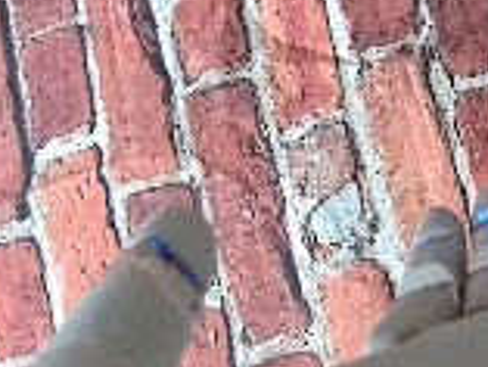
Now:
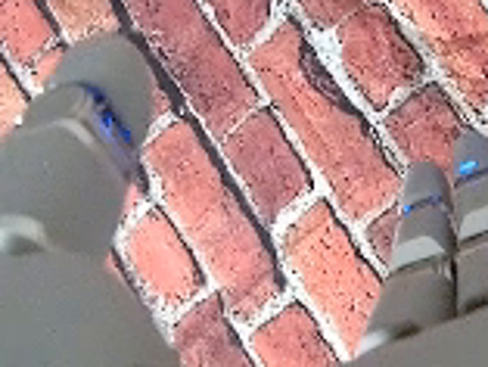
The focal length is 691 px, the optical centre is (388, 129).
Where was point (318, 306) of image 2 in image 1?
[52, 252]
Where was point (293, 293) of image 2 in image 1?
[31, 228]
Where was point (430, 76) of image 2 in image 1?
[249, 72]
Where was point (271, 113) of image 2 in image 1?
[82, 35]
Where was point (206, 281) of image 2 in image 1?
out of view
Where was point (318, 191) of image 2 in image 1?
[96, 136]
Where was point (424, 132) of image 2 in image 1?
[221, 126]
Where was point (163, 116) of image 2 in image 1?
out of view
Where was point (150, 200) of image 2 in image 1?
out of view
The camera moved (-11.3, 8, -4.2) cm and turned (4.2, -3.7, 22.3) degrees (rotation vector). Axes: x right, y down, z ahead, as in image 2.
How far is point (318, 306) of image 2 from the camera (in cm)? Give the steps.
Same point in image 1: (52, 252)
Lens distortion: small, but non-square pixels can throw off triangulation
Depth ~ 60.5 cm
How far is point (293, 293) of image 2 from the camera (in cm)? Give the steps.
Same point in image 1: (31, 228)
Lens distortion: small, but non-square pixels can throw off triangulation
Depth ~ 61.3 cm
